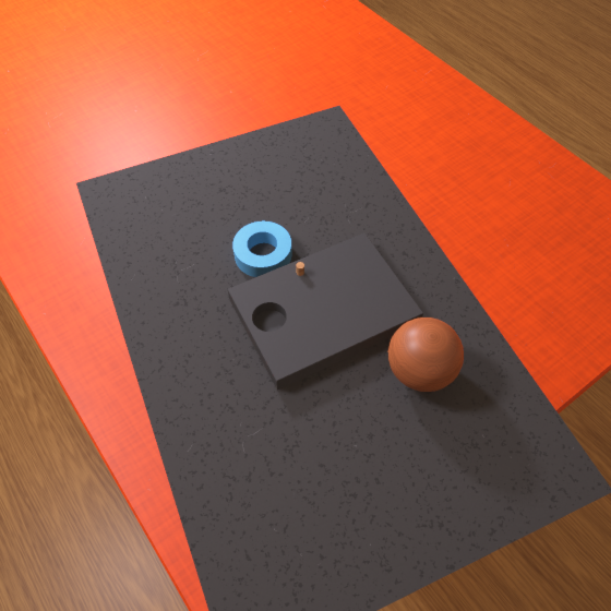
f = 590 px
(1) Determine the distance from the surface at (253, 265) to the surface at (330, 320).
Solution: 101 millimetres.
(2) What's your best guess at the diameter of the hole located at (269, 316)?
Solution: 33 millimetres.
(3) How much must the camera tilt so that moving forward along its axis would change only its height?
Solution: 33°.
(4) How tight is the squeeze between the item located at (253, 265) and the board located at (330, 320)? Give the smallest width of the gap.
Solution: 6 millimetres.
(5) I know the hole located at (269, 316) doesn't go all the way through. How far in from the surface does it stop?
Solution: 15 millimetres.
